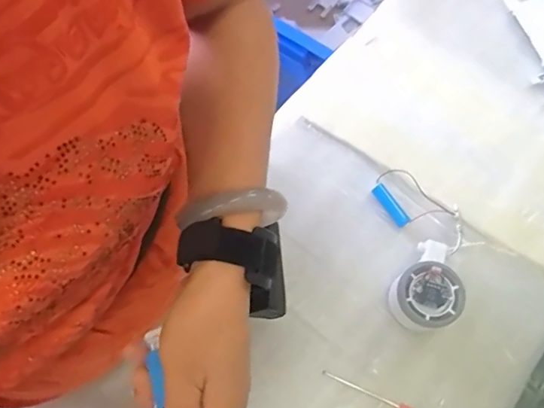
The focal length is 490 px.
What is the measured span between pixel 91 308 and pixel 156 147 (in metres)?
0.116

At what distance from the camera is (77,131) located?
21.6 cm

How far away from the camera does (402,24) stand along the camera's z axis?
573mm

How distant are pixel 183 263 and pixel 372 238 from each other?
0.818 ft

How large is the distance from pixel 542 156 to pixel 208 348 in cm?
42.7

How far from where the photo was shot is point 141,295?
1.206 feet

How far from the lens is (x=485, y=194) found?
0.507m

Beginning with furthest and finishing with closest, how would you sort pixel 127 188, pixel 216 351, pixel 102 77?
pixel 216 351
pixel 127 188
pixel 102 77

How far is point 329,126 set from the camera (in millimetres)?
534

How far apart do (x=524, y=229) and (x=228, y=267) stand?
354 mm

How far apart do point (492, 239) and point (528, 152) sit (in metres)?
0.107

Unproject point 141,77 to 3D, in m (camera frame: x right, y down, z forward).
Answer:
(-0.060, -0.058, 0.224)

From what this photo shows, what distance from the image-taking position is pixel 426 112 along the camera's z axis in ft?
1.770

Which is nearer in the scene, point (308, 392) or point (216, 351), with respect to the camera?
point (216, 351)

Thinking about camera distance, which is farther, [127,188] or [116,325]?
[116,325]

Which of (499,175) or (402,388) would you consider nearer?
(402,388)

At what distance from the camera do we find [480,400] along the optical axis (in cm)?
44.8

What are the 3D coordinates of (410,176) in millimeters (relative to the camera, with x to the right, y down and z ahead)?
(145, -29, 510)

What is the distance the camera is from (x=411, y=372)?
455mm

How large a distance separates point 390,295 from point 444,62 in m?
0.275

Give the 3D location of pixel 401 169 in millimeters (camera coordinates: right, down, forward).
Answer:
(137, -36, 516)

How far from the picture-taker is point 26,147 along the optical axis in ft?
0.686

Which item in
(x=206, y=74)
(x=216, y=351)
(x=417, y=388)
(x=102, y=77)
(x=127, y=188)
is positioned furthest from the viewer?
(x=417, y=388)
